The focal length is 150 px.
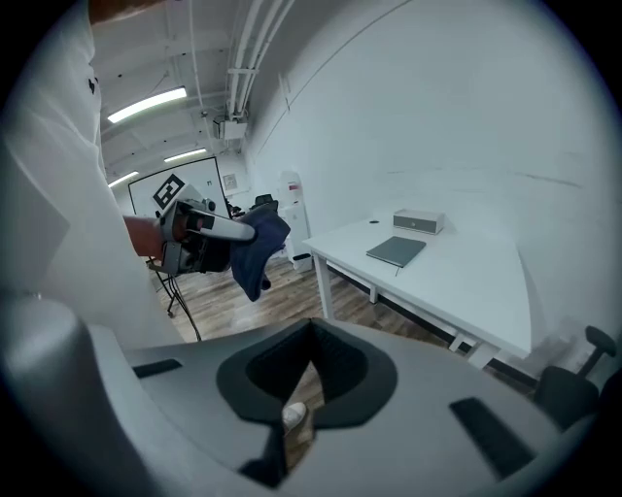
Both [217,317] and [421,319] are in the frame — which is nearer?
[421,319]

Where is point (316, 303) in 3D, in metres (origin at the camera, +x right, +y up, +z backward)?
(0.038, -0.519, -1.277)

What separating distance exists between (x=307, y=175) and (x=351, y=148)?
26.68 inches

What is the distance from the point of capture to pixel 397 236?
0.631 m

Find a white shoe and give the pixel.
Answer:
[293,414]

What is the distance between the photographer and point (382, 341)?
2.61 inches

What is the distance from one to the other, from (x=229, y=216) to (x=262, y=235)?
5.742ft

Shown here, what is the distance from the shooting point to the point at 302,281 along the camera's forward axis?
162.5 cm

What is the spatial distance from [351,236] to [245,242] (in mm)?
611

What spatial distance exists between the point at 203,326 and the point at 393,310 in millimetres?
1708

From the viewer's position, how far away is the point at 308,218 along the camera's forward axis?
6.037 feet

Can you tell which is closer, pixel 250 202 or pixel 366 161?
pixel 366 161

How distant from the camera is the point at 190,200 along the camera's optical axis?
18.3 centimetres

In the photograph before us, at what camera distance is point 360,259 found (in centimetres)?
49.9

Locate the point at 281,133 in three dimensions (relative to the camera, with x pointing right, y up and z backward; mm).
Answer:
(-417, 1529, -1676)

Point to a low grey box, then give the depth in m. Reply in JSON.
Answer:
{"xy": [419, 222], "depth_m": 0.614}

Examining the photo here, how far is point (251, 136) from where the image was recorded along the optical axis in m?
2.722

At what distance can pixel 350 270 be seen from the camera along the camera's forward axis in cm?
48.9

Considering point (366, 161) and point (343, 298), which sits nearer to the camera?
point (366, 161)
